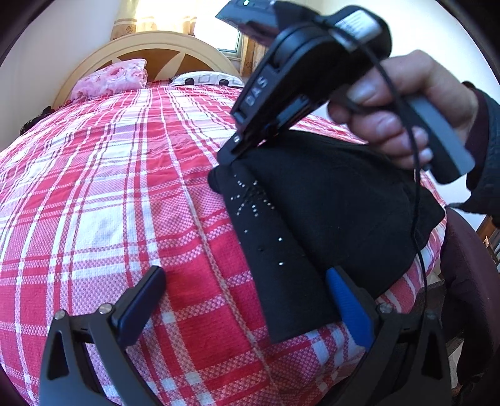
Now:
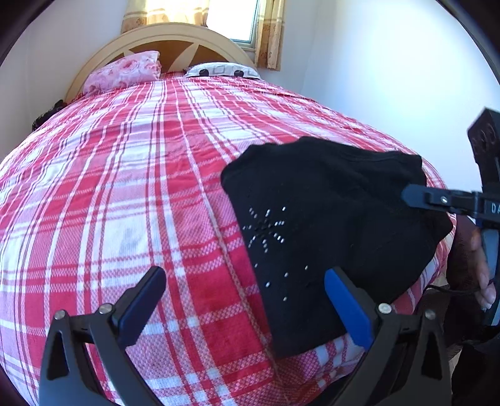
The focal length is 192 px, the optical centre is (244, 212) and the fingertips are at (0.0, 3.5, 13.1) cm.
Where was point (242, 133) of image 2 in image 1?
[225, 133]
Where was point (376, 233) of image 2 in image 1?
[364, 216]
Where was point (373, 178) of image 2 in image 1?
[359, 159]
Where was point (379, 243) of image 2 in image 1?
[369, 225]
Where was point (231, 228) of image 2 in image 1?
[212, 218]
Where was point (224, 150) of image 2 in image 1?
[206, 148]
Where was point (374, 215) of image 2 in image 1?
[360, 199]
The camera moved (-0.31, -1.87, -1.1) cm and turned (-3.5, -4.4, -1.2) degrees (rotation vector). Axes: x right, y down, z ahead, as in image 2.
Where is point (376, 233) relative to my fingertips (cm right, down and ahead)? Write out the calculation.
In image 1: (364, 216)
Lens distortion: too large to triangulate
Estimated depth ≈ 12.0 cm
Right of the camera ≈ 10.1 cm
Down from the camera ≈ 1.6 cm
Offset = (right, down, depth) - fingertips = (10.1, 1.6, 12.0) - (0.0, 3.5, 13.1) = (10.1, -1.9, -1.1) cm
Between the fingers? no
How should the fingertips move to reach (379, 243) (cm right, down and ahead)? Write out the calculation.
In image 1: (369, 225)
Lens distortion: too large to triangulate
Estimated depth ≈ 11.5 cm
Right of the camera ≈ 10.1 cm
Down from the camera ≈ 2.2 cm
Offset = (right, down, depth) - fingertips = (10.1, 2.2, 11.5) - (0.0, 3.5, 13.1) = (10.1, -1.3, -1.6) cm
Between the fingers? no
